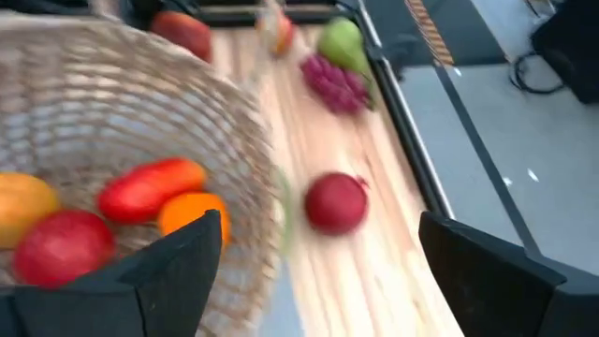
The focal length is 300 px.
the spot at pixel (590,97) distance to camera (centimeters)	186.1
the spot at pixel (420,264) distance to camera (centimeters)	41.2
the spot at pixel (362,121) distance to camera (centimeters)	49.7
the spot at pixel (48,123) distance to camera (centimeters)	34.7
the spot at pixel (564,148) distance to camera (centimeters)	171.3
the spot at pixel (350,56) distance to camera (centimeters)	47.7
